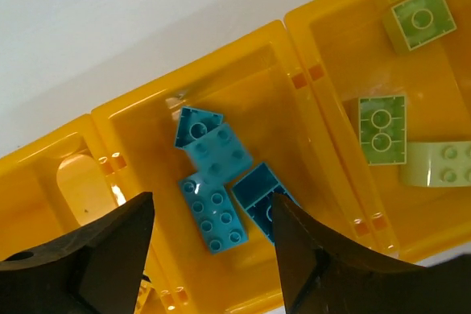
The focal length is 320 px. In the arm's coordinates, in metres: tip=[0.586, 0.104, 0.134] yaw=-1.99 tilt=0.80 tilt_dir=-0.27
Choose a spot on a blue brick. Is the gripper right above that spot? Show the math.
Blue brick: at (221, 159)
Going straight down, the gripper lands at: (233, 177)
Gap right in the picture ≈ -0.008 m
Gap up in the picture ≈ 0.014 m
Picture right, in the arm's axes = (cos(yaw), sin(yaw)) = (cos(-1.99), sin(-1.99)) = (-0.407, -0.913)
Picture up, in the arm's axes = (-sin(yaw), cos(yaw)) = (0.913, -0.407)
Move = gap right × picture right + gap up × picture up = -0.008 × (-0.407, -0.913) + 0.014 × (0.913, -0.407) = (0.016, 0.002) m
New position = tip + move = (0.586, 0.104) + (0.016, 0.002) = (0.602, 0.106) m
Length of the move = √(0.016² + 0.002²) = 0.016 m
Lined up (within 0.02 m)? 0.016 < 0.02, so yes
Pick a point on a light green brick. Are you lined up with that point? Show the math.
Light green brick: at (437, 164)
Going straight down, the gripper lands at: (233, 177)
Gap right in the picture ≈ 0.142 m
Gap up in the picture ≈ 0.012 m
Picture right, in the arm's axes = (cos(yaw), sin(yaw)) = (cos(-1.99), sin(-1.99)) = (-0.407, -0.913)
Picture up, in the arm's axes = (-sin(yaw), cos(yaw)) = (0.913, -0.407)
Move = gap right × picture right + gap up × picture up = 0.142 × (-0.407, -0.913) + 0.012 × (0.913, -0.407) = (-0.047, -0.135) m
New position = tip + move = (0.586, 0.104) + (-0.047, -0.135) = (0.539, -0.031) m
Length of the move = √((-0.047)² + (-0.135)²) = 0.143 m
Lined up (within 0.02 m)? 0.143 ≥ 0.02, so no
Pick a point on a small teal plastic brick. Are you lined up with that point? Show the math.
Small teal plastic brick: at (212, 208)
Going straight down, the gripper lands at: (233, 177)
Gap right in the picture ≈ -0.015 m
Gap up in the picture ≈ -0.024 m
Picture right, in the arm's axes = (cos(yaw), sin(yaw)) = (cos(-1.99), sin(-1.99)) = (-0.407, -0.913)
Picture up, in the arm's axes = (-sin(yaw), cos(yaw)) = (0.913, -0.407)
Move = gap right × picture right + gap up × picture up = -0.015 × (-0.407, -0.913) + (-0.024) × (0.913, -0.407) = (-0.016, 0.023) m
New position = tip + move = (0.586, 0.104) + (-0.016, 0.023) = (0.570, 0.127) m
Length of the move = √((-0.016)² + 0.023²) = 0.028 m
Lined up (within 0.02 m)? 0.028 ≥ 0.02, so no
